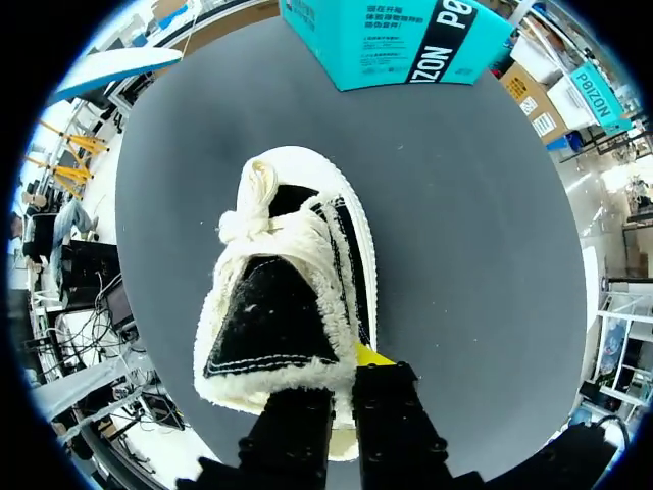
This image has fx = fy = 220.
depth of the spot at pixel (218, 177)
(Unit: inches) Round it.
7 inches
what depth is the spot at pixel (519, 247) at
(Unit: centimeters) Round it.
20 centimeters
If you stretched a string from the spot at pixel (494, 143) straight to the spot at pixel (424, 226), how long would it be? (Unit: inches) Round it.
7 inches
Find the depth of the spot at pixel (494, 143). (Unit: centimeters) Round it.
20 centimeters
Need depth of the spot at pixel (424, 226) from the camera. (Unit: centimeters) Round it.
19 centimeters
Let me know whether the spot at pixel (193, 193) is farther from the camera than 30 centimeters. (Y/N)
N
